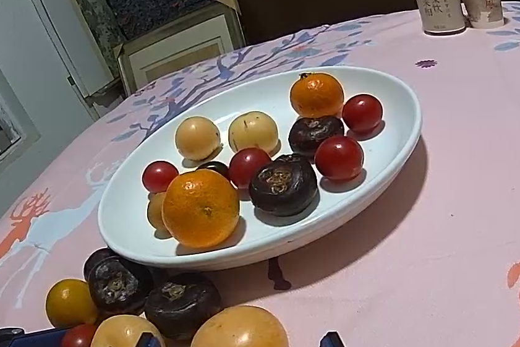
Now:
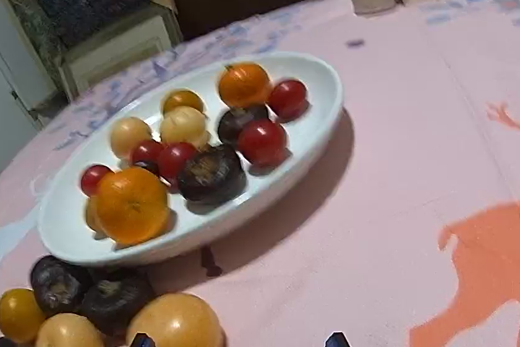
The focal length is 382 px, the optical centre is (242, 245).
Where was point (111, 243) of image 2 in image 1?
[175, 244]
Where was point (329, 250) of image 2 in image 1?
[401, 276]
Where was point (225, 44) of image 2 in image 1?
[293, 51]
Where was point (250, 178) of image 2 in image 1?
[323, 193]
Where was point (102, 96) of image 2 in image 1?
[163, 91]
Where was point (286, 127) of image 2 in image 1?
[362, 144]
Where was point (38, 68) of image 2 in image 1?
[96, 56]
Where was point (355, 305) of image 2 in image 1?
[425, 335]
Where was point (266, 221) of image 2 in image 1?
[337, 239]
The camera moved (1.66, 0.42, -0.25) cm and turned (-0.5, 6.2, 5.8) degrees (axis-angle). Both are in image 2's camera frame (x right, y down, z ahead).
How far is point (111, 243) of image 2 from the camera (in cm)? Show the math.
Same point in image 1: (175, 244)
Lens distortion: too large to triangulate
Depth ≈ 25.5 cm
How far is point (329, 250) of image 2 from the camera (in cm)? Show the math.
Same point in image 1: (401, 276)
Lens distortion: too large to triangulate
Depth ≈ 18.5 cm
